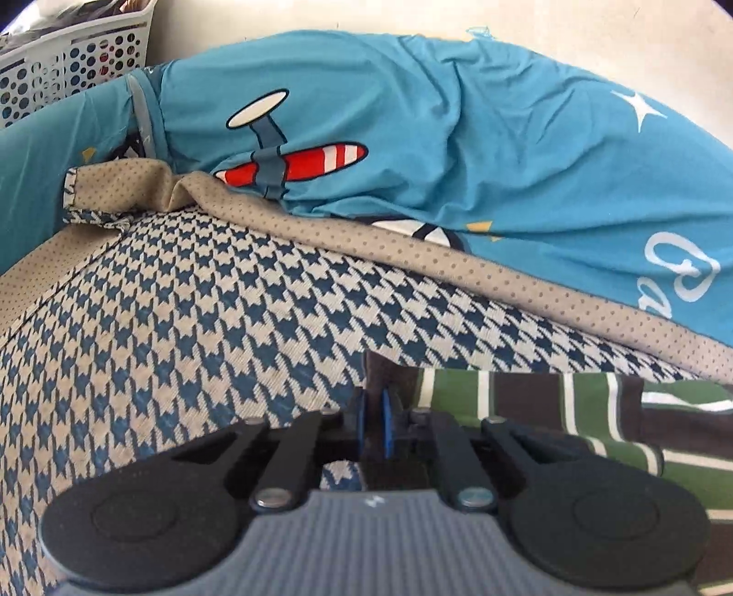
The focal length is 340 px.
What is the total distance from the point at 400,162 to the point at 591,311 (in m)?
0.180

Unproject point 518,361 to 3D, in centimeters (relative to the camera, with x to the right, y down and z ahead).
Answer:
(8.6, 2.7, 19.0)

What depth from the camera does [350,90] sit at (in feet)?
0.774

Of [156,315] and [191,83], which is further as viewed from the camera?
[191,83]

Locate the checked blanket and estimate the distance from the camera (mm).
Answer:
[193,321], 198 mm

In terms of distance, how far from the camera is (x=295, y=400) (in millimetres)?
167

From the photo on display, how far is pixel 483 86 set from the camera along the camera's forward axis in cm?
19.7

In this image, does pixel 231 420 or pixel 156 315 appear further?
pixel 156 315

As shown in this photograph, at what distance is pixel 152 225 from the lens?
286 mm

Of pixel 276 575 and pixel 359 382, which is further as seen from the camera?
pixel 359 382

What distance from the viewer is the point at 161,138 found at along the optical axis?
0.309 m

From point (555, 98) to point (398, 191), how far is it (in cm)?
14.4

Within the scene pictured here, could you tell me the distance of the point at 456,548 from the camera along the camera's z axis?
45mm

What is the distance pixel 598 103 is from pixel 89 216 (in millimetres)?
466

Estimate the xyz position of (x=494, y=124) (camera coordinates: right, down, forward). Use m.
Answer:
(0.086, -0.137, 0.207)

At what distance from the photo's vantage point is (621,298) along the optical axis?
0.206 m

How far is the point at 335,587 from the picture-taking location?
0.038 meters

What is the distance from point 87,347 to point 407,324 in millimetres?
219
